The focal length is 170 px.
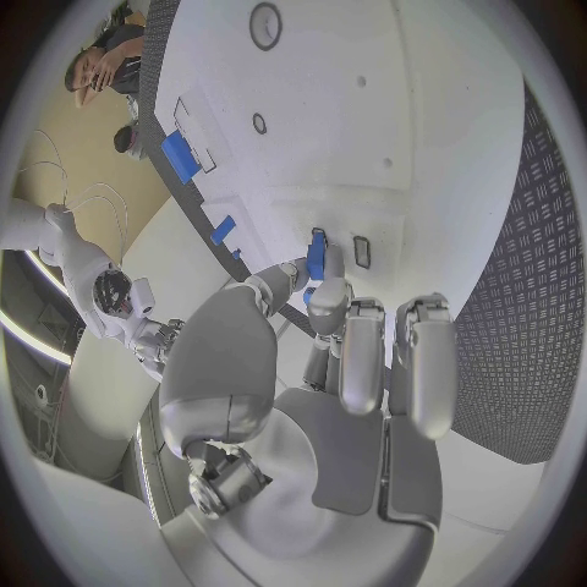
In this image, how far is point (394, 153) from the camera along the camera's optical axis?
55 millimetres

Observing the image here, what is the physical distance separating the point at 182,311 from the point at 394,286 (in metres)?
1.525

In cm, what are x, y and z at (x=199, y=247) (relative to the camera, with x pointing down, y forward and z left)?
(-30.9, 120.1, 78.3)

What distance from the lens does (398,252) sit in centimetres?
9.2

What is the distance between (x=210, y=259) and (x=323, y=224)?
1.402 metres

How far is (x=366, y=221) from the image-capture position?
0.307 ft

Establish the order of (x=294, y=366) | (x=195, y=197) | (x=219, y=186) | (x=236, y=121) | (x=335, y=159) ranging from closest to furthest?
(x=335, y=159)
(x=236, y=121)
(x=219, y=186)
(x=195, y=197)
(x=294, y=366)

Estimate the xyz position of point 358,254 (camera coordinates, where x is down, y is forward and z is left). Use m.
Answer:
(-0.023, 0.114, -0.045)

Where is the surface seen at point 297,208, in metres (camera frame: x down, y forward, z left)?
(-0.056, 0.127, -0.001)

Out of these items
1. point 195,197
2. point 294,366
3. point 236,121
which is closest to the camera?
point 236,121

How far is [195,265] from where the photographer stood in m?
1.212

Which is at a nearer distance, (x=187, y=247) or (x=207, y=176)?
(x=207, y=176)

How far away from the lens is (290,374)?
93.4 centimetres

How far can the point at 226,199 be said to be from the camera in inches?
7.53

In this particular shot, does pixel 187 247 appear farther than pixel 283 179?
Yes

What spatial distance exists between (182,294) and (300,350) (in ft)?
3.346

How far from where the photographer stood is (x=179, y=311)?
1201 mm

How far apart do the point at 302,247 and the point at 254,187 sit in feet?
0.216

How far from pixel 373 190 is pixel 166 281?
4.796ft

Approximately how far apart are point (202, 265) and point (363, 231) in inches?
56.45

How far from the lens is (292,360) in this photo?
97.8cm

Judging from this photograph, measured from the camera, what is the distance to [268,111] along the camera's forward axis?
3.05 inches

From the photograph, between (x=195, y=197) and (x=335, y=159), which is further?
(x=195, y=197)
